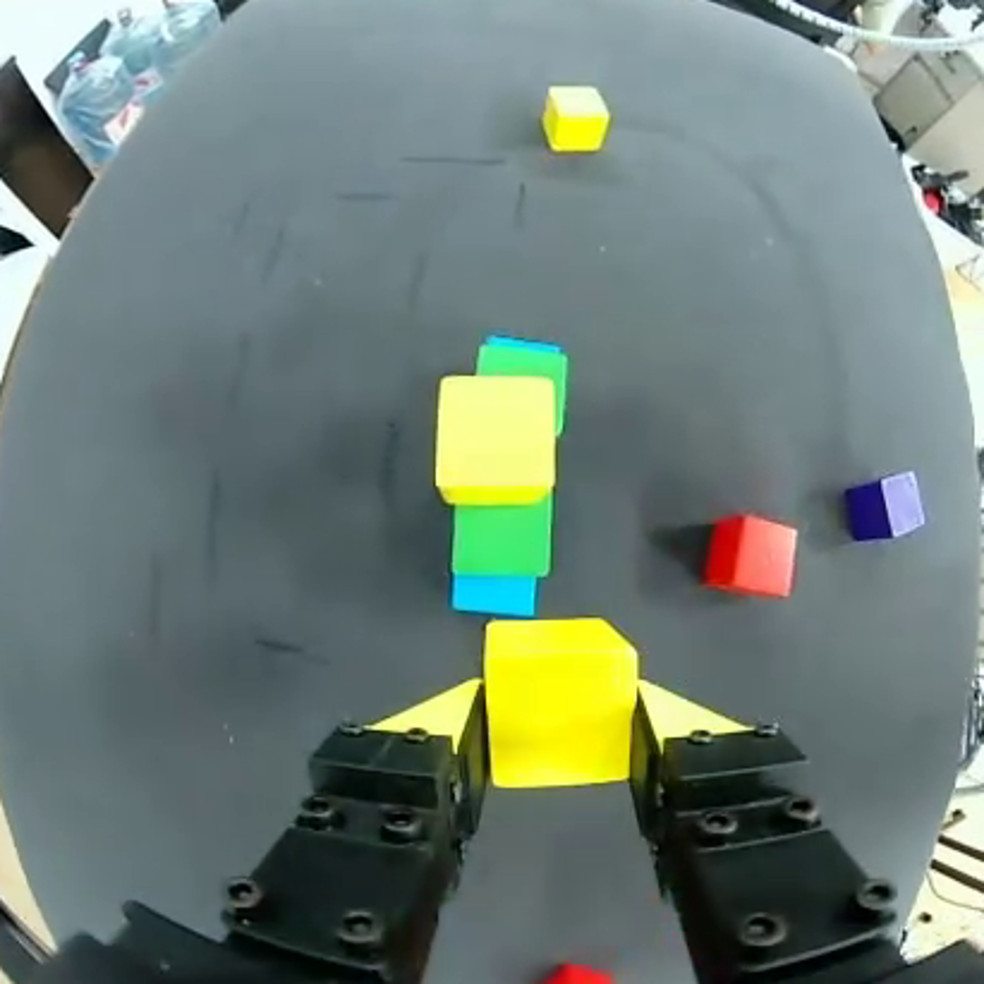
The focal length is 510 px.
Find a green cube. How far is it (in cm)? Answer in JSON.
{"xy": [499, 539], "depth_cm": 15.4}
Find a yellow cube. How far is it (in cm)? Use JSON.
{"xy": [494, 460], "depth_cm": 12.9}
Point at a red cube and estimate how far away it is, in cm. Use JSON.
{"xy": [750, 547], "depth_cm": 19.9}
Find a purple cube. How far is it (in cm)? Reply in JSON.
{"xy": [887, 503], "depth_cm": 21.4}
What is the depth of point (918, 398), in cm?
26.7
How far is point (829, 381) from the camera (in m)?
0.255
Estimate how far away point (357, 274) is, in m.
0.223
